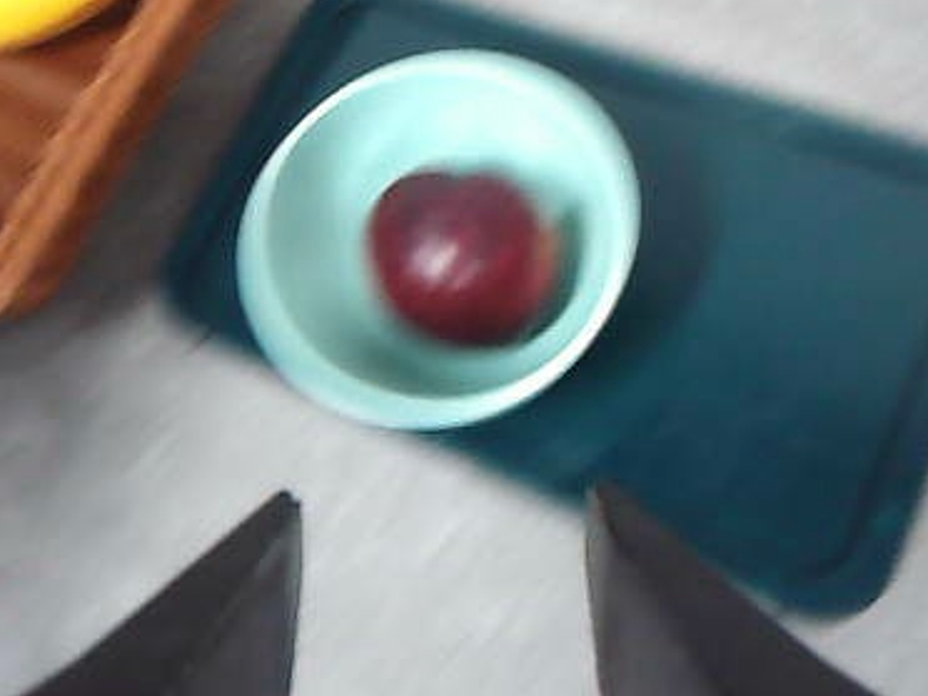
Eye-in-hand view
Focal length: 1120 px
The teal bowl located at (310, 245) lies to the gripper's left.
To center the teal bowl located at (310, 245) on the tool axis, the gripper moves 4.3 cm left and 5.9 cm down.
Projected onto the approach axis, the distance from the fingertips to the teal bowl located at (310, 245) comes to 24.4 cm.
